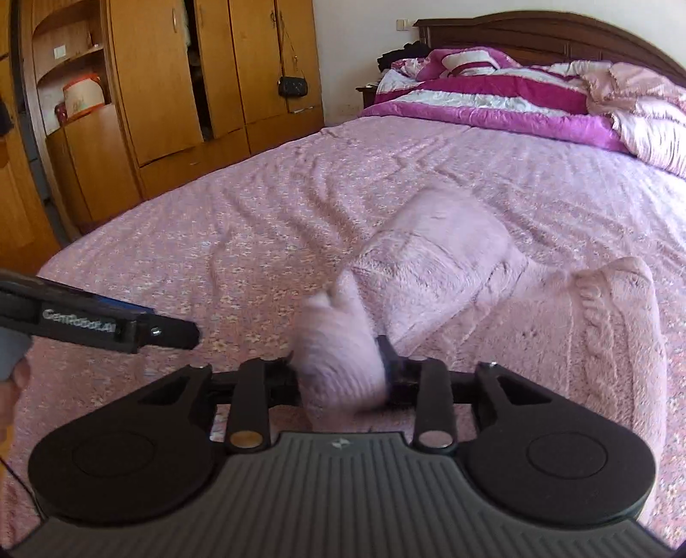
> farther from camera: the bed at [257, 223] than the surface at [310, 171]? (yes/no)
no
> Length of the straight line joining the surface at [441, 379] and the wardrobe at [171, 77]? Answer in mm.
That's roughly 2008 millimetres.
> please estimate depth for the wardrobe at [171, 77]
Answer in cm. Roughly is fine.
Maybe 141 centimetres.
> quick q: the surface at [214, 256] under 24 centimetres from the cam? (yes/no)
no
